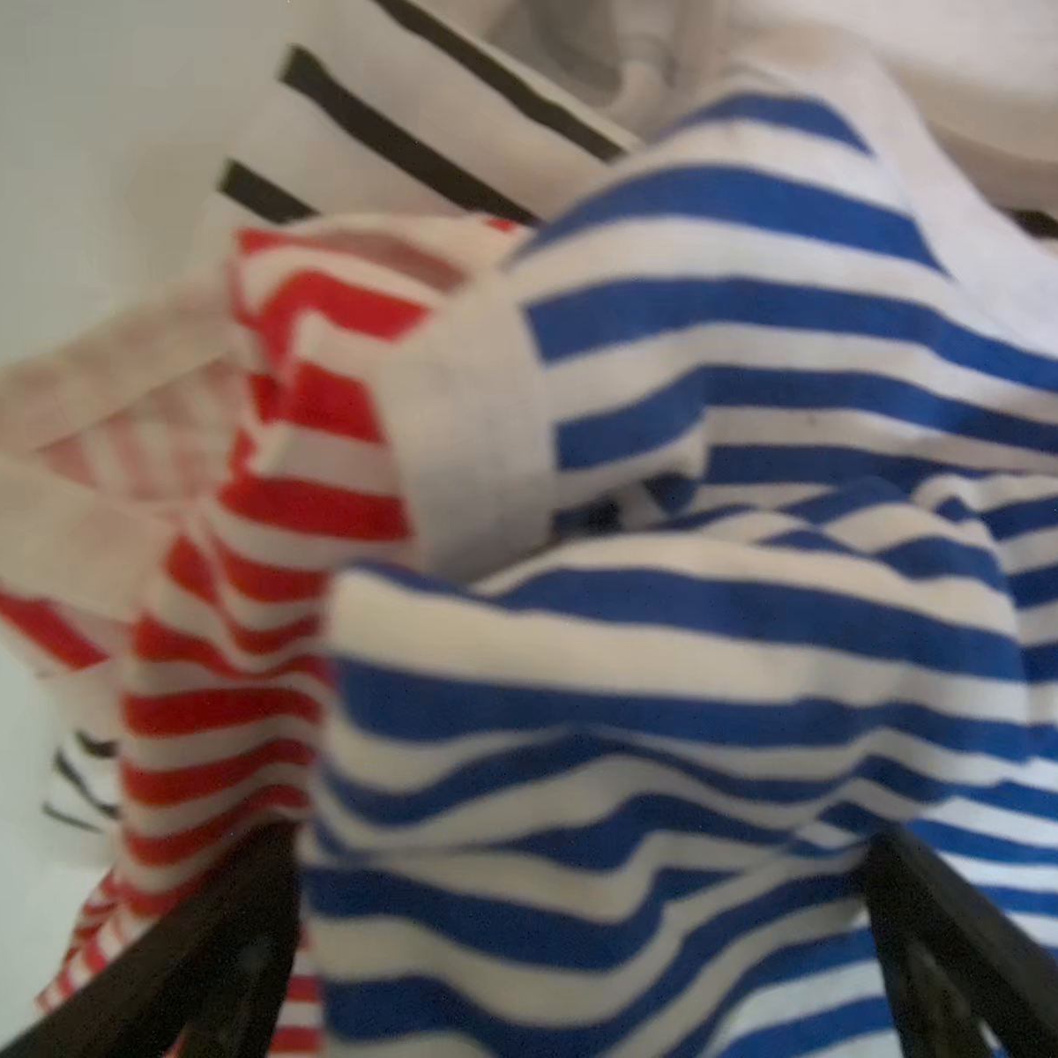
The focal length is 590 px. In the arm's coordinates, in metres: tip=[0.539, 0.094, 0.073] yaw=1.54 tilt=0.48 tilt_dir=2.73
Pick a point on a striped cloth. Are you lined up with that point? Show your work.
Striped cloth: at (944, 487)
Where the gripper would land: (540, 743)
Gap right in the picture ≈ 0.051 m
Gap up in the picture ≈ 0.057 m
Picture right, in the arm's axes = (cos(yaw), sin(yaw)) = (cos(1.54), sin(1.54)) = (0.031, 1.000)
Picture up, in the arm's axes = (-sin(yaw), cos(yaw)) = (-1.000, 0.031)
Move = gap right × picture right + gap up × picture up = 0.051 × (0.031, 1.000) + 0.057 × (-1.000, 0.031) = (-0.055, 0.053) m
Goal = tip + move = (0.539, 0.094) + (-0.055, 0.053) = (0.484, 0.147) m
Distance to move = √((-0.055)² + 0.053²) = 0.076 m
Lined up (within 0.02 m)? 0.076 ≥ 0.02, so no
